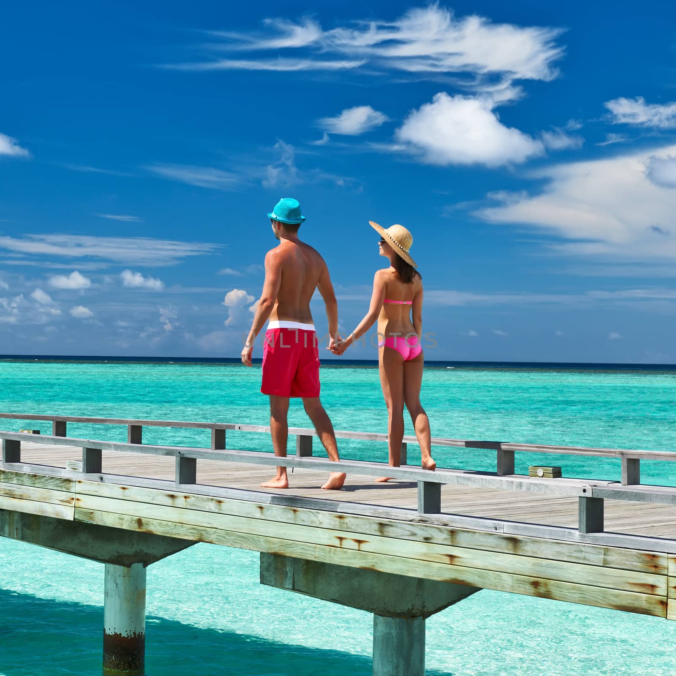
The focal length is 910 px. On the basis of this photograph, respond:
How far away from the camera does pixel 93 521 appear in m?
7.62

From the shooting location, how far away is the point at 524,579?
16.8ft

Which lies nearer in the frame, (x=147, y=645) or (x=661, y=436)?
(x=147, y=645)

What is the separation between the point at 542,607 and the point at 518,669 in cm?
307

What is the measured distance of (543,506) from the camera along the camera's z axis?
6582 mm

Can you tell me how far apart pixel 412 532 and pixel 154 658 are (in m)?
6.77

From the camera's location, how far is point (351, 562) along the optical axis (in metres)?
5.93

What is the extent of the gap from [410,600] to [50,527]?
383cm

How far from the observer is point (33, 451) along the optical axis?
1139 cm

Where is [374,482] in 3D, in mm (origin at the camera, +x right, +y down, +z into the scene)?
(319, 1273, 7984)

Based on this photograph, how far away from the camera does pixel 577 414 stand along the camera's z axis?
5703 cm

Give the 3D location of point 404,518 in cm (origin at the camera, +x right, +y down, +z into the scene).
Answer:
(42, 114, 571)

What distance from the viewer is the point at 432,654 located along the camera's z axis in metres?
12.3

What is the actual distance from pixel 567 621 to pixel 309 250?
9304 millimetres

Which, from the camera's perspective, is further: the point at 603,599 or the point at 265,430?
the point at 265,430

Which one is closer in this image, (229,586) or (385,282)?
(385,282)

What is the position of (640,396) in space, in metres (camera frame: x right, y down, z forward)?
(25.64, 4.99, 76.69)

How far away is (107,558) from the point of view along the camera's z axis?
877cm

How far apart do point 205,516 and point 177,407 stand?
5247 cm

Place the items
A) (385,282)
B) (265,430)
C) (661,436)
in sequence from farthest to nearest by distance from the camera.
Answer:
(661,436) → (265,430) → (385,282)

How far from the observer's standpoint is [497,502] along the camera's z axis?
6746 mm

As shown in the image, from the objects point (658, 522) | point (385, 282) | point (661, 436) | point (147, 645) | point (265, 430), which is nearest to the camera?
point (658, 522)

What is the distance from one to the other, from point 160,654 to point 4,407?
4796cm
